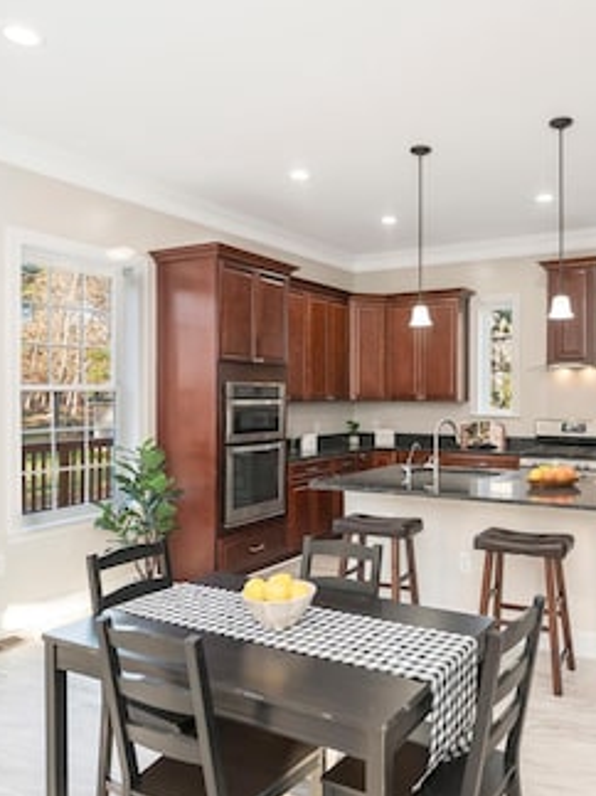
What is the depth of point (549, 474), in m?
3.957
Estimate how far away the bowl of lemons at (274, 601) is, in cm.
201.8
